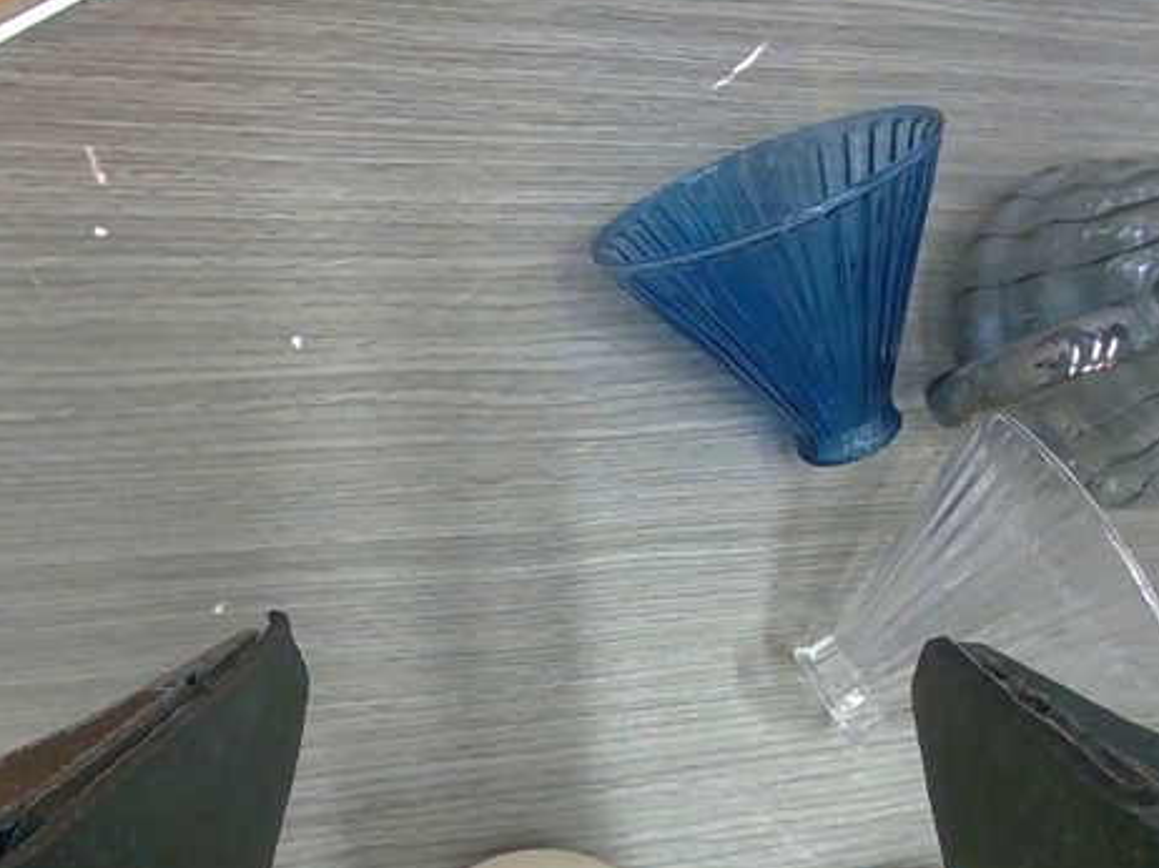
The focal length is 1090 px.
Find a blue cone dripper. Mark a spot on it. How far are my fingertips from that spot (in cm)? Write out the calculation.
Where the fingertips would meet: at (613, 660), depth ≈ 14.9 cm
Blue cone dripper: at (766, 249), depth ≈ 25.4 cm
Ahead = object depth − fingertip depth = 25.4 − 14.9 = 10.5 cm
Right of the fingertips ≈ 3.3 cm
Down from the fingertips ≈ -8.3 cm
Straight-line distance = √(ahead² + right² + down²) = √(10.5² + 3.3² + (-8.3)²) = 13.8 cm
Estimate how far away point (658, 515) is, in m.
0.31
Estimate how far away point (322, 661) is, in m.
0.28
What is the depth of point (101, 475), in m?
0.27
